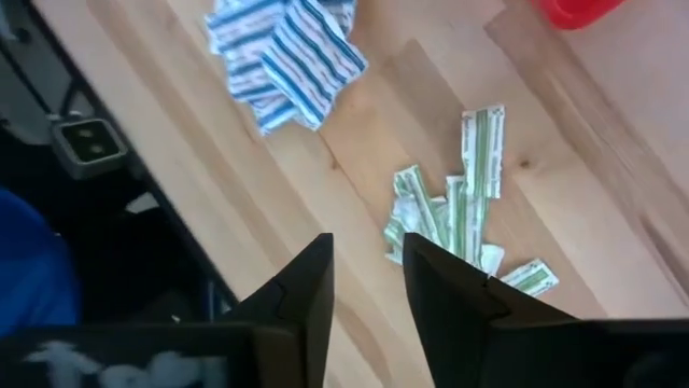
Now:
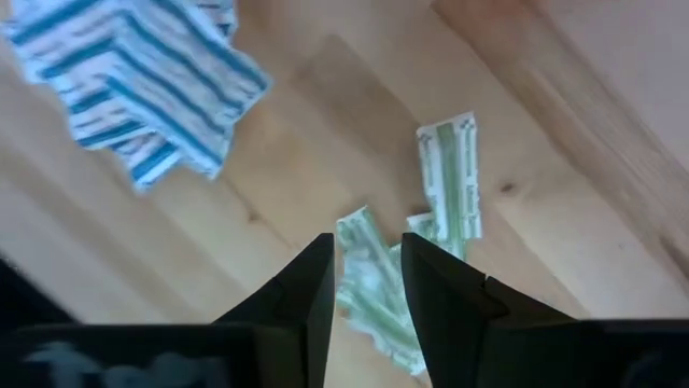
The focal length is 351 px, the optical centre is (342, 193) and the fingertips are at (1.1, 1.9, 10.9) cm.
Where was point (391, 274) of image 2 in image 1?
[428, 217]
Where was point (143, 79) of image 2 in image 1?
[284, 57]
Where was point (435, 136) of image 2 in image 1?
[474, 117]
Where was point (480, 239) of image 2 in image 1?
[499, 200]
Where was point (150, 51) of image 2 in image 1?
[294, 39]
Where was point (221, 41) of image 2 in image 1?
[340, 37]
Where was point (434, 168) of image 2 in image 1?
[470, 140]
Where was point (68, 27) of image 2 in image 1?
[244, 20]
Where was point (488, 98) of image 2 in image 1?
[516, 95]
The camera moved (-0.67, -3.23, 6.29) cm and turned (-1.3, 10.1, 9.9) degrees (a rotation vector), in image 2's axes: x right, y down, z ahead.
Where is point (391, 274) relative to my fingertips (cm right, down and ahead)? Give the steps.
Same point in image 1: (428, 217)
Lens distortion: small
Corrected for the turn = (428, 217) rotated by (1.3, -10.1, -9.9) degrees = (367, 199)
Disparity in y = 199 - 274 = -75 px
Pixels from centre = 199 - 193 = 6 px
Depth = (focal length · move down - pixels from centre · move ahead) / disparity = (351 · (-3.23) - 6 · 6.29) / (-75) = (-1133.73 - 37.74) / (-75) = -1171.47 / (-75) = 15.6 cm
Right of the camera = (x - centre x) · depth / focal length = (391 - 342) · 15.6 / 351 = 2.2 cm
Down from the camera = (y - centre y) · depth / focal length = (274 - 193) · 15.6 / 351 = 3.6 cm
Offset = (right, down, depth) - fingertips = (2.2, 3.6, 15.6) - (1.1, 1.9, 10.9) = (1.1, 1.7, 4.7) cm
If I closed now, would that point be between the fingertips? no
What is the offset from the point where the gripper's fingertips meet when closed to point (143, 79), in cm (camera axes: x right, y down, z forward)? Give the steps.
Same point in image 1: (284, 57)
Lens distortion: small
Corrected for the turn = (284, 57) rotated by (1.3, -10.1, -9.9) degrees = (192, 59)
Disparity in x = 192 - 143 = 49 px
Pixels from centre = 192 - 342 = -150 px
Depth = (focal length · move right - pixels from centre · move ahead) / disparity = (351 · (-0.67) - (-150) · 6.29) / 49 = (-235.17 - (-943.5)) / 49 = 708.33 / 49 = 14.5 cm
Right of the camera = (x - centre x) · depth / focal length = (143 - 342) · 14.5 / 351 = -8.2 cm
Down from the camera = (y - centre y) · depth / focal length = (79 - 193) · 14.5 / 351 = -4.7 cm
Offset = (right, down, depth) - fingertips = (-8.2, -4.7, 14.5) - (1.1, 1.9, 10.9) = (-9.3, -6.6, 3.6) cm
If I closed now, would that point be between the fingertips? no
